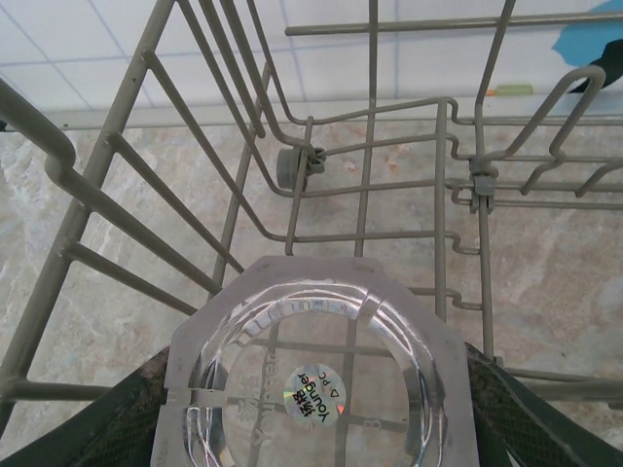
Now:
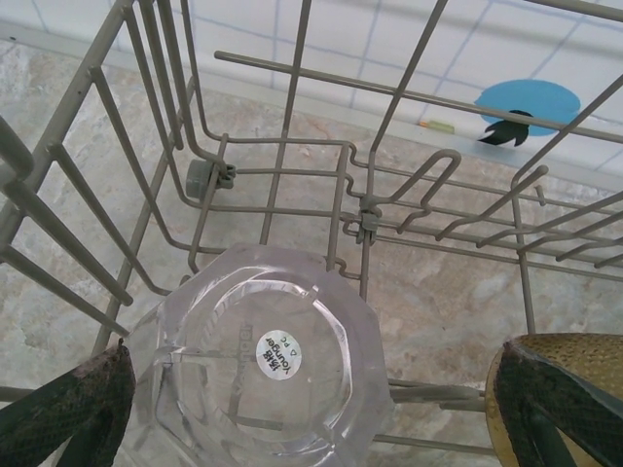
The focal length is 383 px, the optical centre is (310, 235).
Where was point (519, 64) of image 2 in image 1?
out of view
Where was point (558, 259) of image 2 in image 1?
out of view
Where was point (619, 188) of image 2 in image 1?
out of view
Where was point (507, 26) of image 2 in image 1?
out of view
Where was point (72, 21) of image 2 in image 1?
[107, 94]
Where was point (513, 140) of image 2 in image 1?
[621, 78]
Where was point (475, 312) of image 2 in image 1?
[606, 326]
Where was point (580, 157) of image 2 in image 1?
out of view
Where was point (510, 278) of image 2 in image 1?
out of view
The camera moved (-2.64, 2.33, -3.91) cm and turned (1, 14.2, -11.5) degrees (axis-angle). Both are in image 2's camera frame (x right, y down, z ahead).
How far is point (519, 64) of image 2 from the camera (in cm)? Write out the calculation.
In image 1: out of view, so can't triangulate
Depth by eye ≈ 30.8 cm
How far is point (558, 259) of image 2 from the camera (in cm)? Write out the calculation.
In image 1: out of view, so can't triangulate
Depth by eye ≈ 30.5 cm
